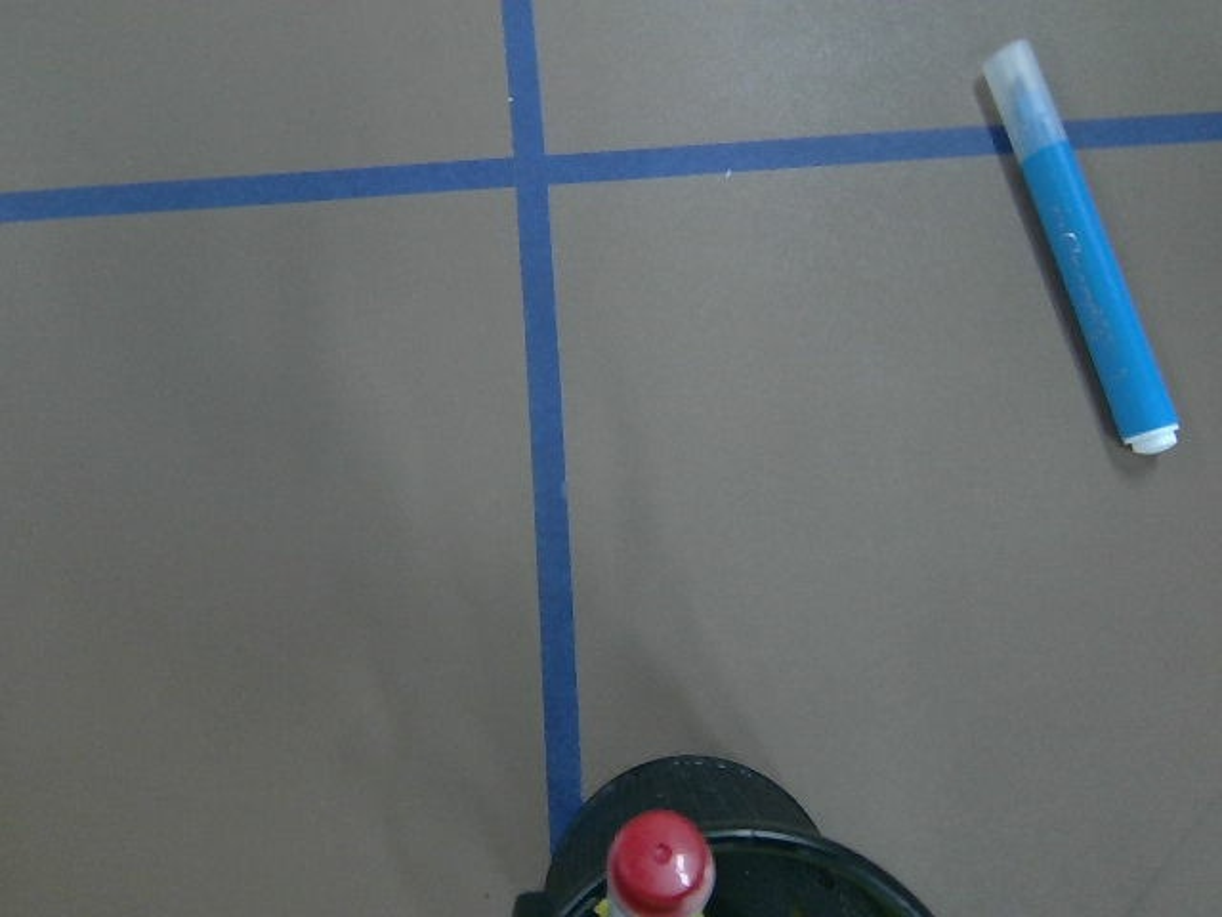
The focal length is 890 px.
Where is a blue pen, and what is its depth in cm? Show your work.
Location: (1114, 333)
Endpoints: (1003, 48), (1158, 451)
Size in the image = √((1158 − 1003)² + (451 − 48)²) = 432 px
Real size ≈ 13.3 cm
Distance from the camera = focal length × real size ÷ size in the image = 890 × 13.3 ÷ 432 = 27.4 cm
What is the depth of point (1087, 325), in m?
0.27
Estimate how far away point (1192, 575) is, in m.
0.26
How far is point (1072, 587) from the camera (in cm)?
26.3
